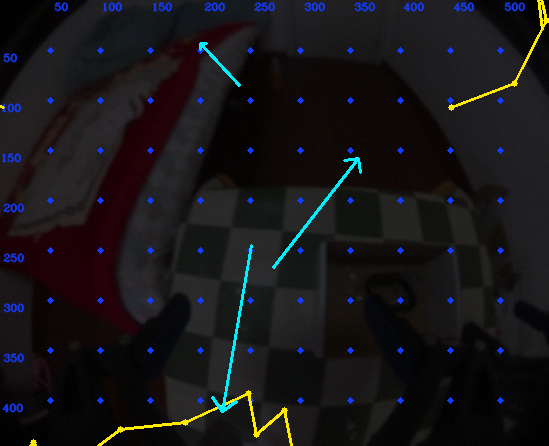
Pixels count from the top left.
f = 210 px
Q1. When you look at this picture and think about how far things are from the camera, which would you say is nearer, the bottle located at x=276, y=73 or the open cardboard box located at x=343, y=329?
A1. open cardboard box

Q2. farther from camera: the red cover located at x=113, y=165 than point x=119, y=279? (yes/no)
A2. Yes.

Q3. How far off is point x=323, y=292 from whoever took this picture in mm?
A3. 193

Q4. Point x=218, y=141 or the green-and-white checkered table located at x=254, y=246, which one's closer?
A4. green-and-white checkered table located at x=254, y=246

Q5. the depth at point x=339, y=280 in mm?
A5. 264

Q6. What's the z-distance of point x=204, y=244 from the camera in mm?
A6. 298

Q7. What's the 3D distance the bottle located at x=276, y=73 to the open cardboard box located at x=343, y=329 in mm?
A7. 1446

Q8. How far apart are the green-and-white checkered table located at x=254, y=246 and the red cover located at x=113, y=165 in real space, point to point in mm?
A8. 341

